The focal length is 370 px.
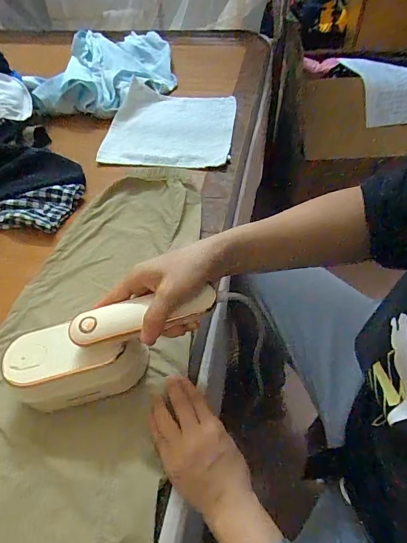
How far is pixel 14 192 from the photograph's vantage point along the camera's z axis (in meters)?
0.577

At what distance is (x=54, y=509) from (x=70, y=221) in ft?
1.254

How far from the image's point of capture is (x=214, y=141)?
68.8 centimetres

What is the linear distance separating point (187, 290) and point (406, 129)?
0.860m

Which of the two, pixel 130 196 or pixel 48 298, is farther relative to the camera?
pixel 130 196

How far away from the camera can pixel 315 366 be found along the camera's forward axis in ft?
1.747

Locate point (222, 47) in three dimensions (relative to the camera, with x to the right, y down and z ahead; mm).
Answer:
(49, -579, 967)

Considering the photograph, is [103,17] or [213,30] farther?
[103,17]

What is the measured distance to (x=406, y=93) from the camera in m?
0.925

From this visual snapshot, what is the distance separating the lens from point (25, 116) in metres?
0.690

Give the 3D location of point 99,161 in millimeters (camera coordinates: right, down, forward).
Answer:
(-186, -195, 651)

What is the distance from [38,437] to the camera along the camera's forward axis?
0.378 m

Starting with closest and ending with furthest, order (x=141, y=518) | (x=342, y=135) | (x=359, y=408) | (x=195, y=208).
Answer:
(x=141, y=518), (x=359, y=408), (x=195, y=208), (x=342, y=135)

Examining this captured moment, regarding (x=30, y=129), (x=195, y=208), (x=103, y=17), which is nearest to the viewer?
(x=195, y=208)

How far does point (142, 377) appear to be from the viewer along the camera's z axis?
16.17 inches

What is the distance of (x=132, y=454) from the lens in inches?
13.88

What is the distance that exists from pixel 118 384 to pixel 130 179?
0.329 metres

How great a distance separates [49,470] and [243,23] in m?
1.192

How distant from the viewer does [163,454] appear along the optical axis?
35.0cm

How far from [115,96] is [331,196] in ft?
1.802

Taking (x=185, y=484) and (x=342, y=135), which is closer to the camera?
(x=185, y=484)

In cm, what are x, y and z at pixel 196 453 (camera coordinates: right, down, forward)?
(-0.7, 17.0, 34.6)

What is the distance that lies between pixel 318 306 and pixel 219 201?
220 mm
